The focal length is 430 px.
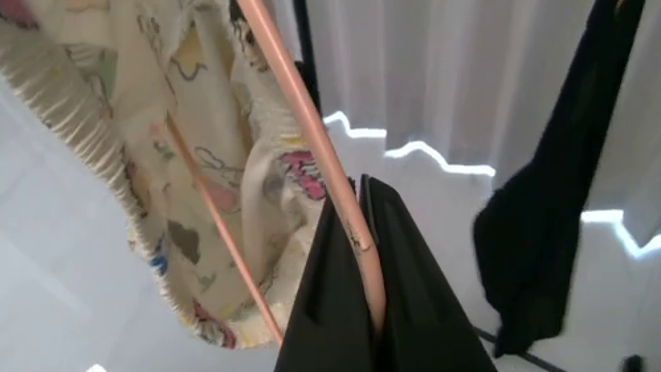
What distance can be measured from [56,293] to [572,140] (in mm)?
1492

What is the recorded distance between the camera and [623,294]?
113.6cm

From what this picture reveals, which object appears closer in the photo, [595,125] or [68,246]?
[595,125]

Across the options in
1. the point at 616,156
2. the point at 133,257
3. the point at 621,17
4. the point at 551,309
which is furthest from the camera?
the point at 133,257

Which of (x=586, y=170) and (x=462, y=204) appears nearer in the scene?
(x=586, y=170)

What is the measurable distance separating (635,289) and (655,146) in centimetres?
38.3

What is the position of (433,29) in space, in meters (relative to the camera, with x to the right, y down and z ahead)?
(0.298, -0.451, 1.252)

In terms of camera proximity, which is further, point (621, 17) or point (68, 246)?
point (68, 246)

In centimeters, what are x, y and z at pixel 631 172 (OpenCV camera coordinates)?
(83.6, -3.6, 118.8)

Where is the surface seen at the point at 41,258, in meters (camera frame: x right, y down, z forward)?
(-1.000, 0.252, 1.434)

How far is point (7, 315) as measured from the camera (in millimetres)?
1289

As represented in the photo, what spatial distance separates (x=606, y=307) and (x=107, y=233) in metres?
1.578

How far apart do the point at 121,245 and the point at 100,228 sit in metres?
0.133

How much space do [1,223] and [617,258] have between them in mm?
2094

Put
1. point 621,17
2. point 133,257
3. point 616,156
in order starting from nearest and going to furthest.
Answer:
point 621,17, point 616,156, point 133,257

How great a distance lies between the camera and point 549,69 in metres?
1.129

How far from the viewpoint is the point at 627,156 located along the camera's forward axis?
1152 mm

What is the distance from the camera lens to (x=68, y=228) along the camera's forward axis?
1.520 m

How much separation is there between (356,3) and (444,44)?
302mm

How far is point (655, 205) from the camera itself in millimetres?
1186

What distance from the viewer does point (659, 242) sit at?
1212mm

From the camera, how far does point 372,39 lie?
1.392m

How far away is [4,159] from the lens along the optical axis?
1815 millimetres
